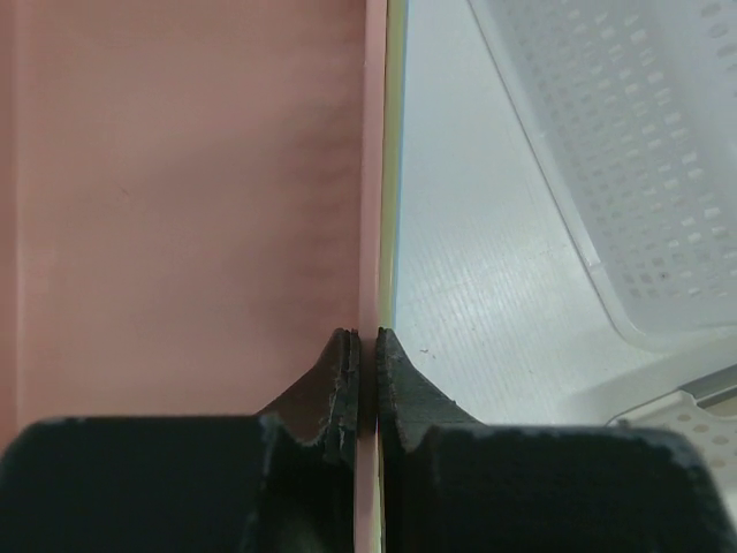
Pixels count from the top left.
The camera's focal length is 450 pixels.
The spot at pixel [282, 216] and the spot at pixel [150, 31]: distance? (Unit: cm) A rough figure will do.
About 10 cm, straight-line.
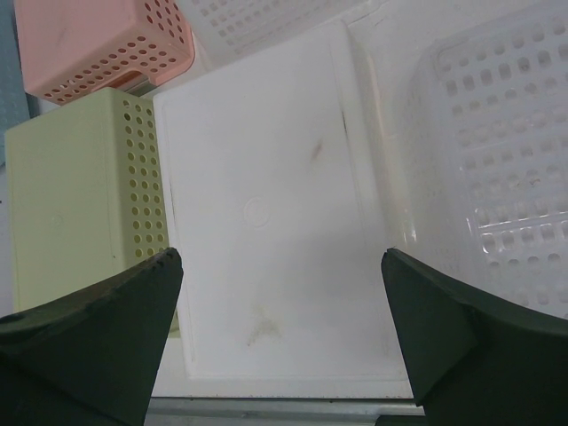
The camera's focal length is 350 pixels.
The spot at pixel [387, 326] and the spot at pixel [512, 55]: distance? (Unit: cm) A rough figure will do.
About 19 cm, straight-line.
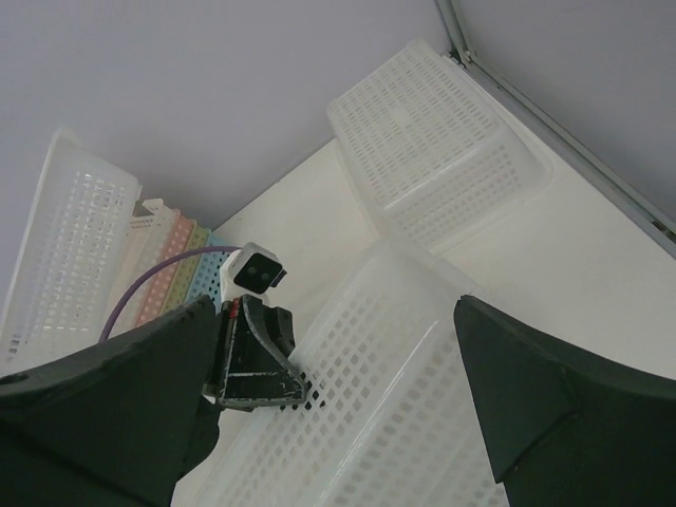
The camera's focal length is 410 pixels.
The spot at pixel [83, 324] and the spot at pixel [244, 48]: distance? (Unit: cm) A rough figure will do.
About 48 cm, straight-line.
